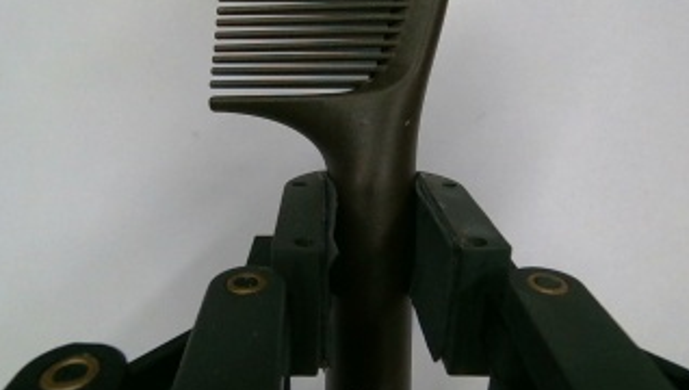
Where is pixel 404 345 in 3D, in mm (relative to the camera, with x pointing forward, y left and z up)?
(96, -12, -31)

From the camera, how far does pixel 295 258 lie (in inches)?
2.97

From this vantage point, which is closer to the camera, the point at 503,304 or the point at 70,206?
the point at 503,304

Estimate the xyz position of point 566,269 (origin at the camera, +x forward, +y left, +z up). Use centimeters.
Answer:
(16.5, -7.8, -2.6)

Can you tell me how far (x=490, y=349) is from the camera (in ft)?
0.256

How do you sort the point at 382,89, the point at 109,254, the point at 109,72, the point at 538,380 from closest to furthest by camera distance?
the point at 538,380, the point at 382,89, the point at 109,254, the point at 109,72

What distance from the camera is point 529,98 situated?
0.188 meters

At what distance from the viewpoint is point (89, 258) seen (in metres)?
0.163

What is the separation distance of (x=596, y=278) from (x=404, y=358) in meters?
0.102

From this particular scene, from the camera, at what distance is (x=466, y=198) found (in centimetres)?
9.4

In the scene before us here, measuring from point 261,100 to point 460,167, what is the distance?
0.339 feet

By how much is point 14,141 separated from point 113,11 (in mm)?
68

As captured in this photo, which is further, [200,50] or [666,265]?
[200,50]

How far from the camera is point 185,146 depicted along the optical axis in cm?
17.9

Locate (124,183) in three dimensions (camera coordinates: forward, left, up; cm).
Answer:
(17.3, 8.1, 0.4)

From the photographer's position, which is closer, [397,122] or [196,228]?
[397,122]

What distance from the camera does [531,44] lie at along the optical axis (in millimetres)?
197

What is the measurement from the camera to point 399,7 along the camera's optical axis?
9.3cm

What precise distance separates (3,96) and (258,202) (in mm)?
113

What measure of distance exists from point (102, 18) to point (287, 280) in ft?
0.580

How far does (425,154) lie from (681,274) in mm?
99

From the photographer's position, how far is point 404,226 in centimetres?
9.6

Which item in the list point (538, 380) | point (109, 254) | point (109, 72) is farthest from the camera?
point (109, 72)
